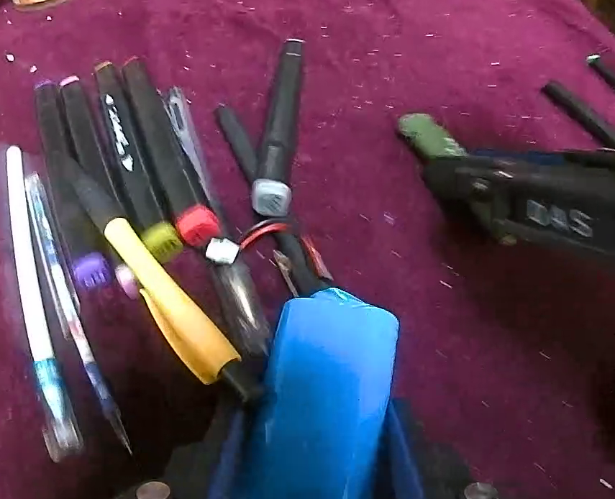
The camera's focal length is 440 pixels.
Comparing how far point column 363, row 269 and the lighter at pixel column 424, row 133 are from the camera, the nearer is point column 363, row 269.
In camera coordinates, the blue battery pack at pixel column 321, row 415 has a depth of 102 mm.
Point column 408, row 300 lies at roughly 161 mm from the camera.
